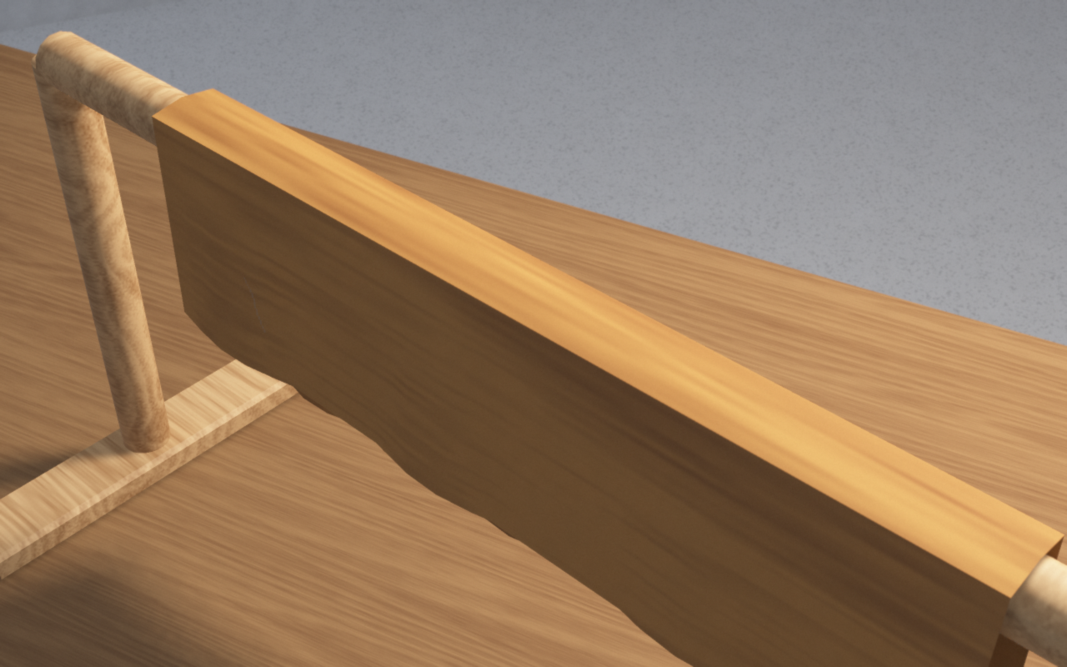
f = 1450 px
Question: What's the z-distance of pixel (673,659) from the camera? [m] Roughly is fine. Just the number.
Answer: 0.53

Question: Order pixel (127,458) and pixel (1035,534) by distance to the camera: which is closest?
Answer: pixel (1035,534)

Question: Determine whether pixel (469,162) or pixel (378,201) is closer to the camera.
Answer: pixel (378,201)

Question: Please verify whether the lens is less than 0.2 metres from pixel (806,498). True or false?
Answer: false

